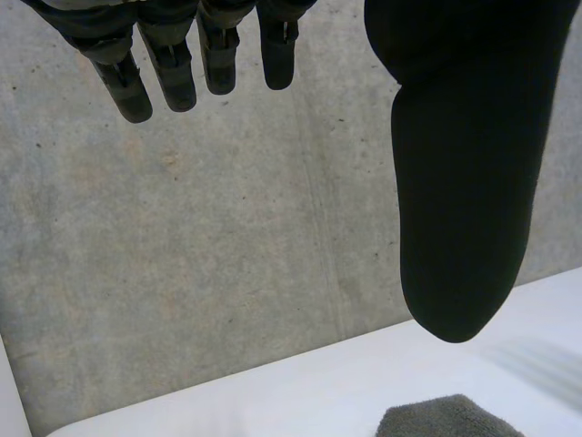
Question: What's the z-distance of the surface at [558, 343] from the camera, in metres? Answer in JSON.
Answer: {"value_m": 0.562}

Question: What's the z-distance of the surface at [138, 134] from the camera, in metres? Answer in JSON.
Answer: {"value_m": 0.604}

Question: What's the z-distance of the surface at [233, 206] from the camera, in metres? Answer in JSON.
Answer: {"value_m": 0.649}

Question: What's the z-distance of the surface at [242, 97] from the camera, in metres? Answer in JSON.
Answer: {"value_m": 0.638}

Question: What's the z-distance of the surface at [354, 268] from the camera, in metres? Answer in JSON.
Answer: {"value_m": 0.711}

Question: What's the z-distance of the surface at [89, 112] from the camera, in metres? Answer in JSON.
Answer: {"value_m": 0.584}

